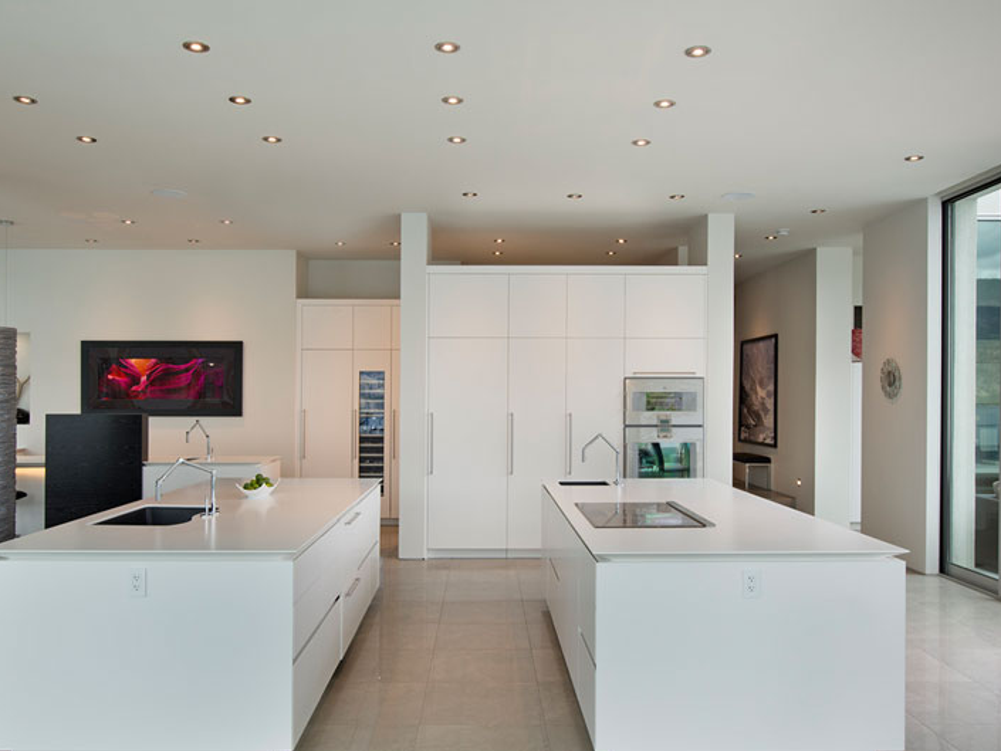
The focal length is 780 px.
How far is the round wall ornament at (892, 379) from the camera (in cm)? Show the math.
Edges: (890, 358), (890, 400)
Actual size ≈ 33.2 cm
Size in pixels = 400 − 358 = 42 px
Distance from the camera = focal length × actual size ÷ size in pixels = 780 × 33.2 ÷ 42 = 616.6 cm
